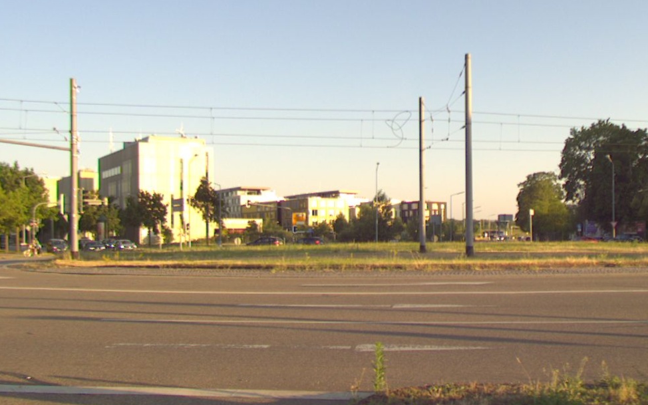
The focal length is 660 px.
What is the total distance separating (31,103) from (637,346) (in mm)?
26727

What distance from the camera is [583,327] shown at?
9.09m

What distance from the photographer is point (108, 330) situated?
10.2 m

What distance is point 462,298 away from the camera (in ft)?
42.9

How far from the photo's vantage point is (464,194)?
28.4 m

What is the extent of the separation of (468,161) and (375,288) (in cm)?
1408

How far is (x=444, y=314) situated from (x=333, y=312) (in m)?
1.94

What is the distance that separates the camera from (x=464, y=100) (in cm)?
2853

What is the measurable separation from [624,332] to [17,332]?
8677mm

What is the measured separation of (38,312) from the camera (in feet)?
41.3

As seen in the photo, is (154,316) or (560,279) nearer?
(154,316)

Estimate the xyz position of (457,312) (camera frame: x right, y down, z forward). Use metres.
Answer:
(2.26, 1.81, 10.97)

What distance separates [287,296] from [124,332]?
4.80 metres

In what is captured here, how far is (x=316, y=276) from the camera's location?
19.2 metres

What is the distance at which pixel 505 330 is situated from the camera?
9.13 meters

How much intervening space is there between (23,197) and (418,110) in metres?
62.2

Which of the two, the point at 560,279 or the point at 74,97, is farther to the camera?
the point at 74,97

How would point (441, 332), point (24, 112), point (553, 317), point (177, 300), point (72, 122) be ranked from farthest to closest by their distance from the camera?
point (72, 122)
point (24, 112)
point (177, 300)
point (553, 317)
point (441, 332)

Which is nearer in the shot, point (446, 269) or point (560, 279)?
point (560, 279)

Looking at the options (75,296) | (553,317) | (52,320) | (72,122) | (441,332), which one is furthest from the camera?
(72,122)

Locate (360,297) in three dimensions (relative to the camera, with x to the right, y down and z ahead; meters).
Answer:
(0.78, 1.92, 13.66)

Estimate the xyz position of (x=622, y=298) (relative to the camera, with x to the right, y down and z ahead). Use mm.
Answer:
(5800, 1817, 12278)

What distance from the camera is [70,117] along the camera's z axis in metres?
33.6
